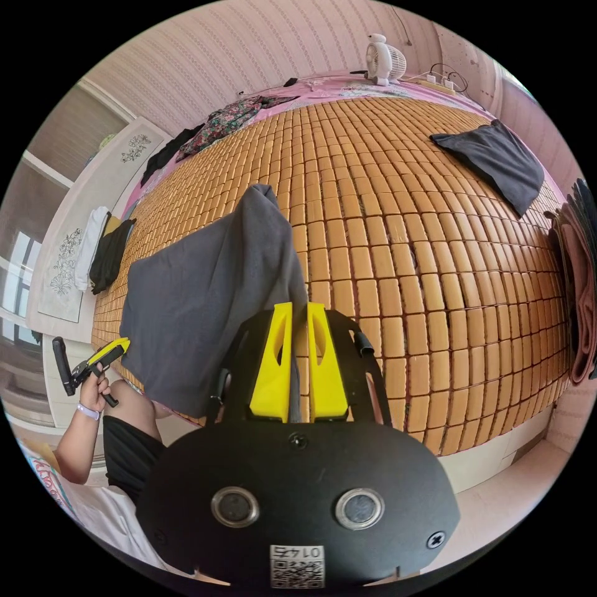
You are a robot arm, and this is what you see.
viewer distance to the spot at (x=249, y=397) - 6.1 cm
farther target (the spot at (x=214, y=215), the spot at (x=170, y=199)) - the spot at (x=170, y=199)
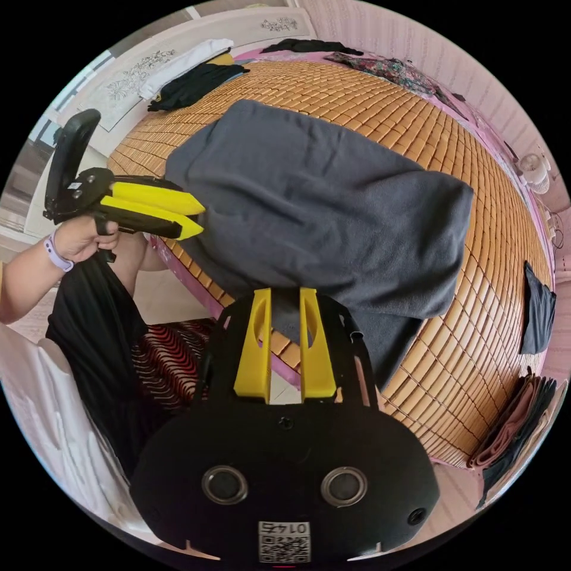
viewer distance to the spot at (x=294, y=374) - 17.2 cm
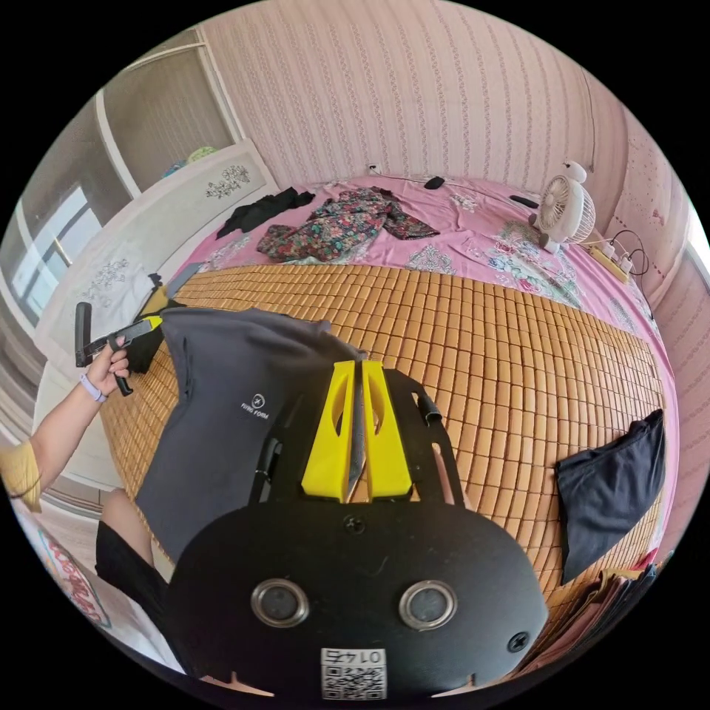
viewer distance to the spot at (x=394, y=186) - 81.2 cm
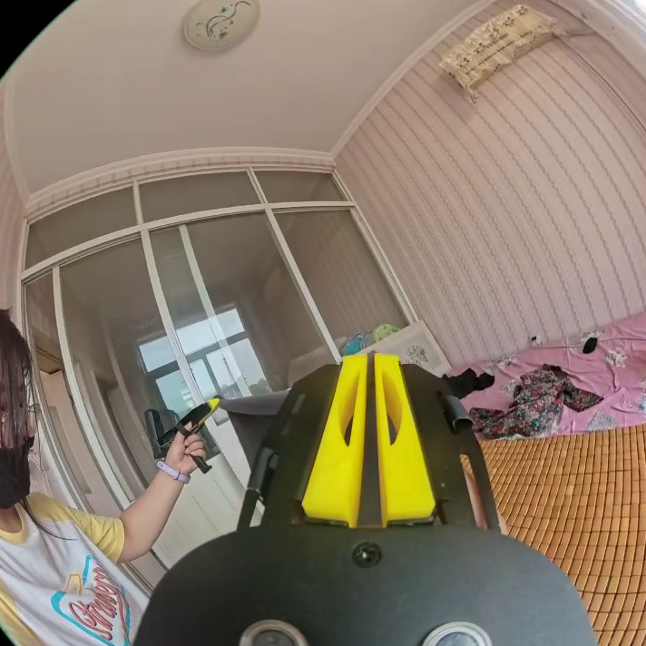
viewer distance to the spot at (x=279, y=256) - 205.4 cm
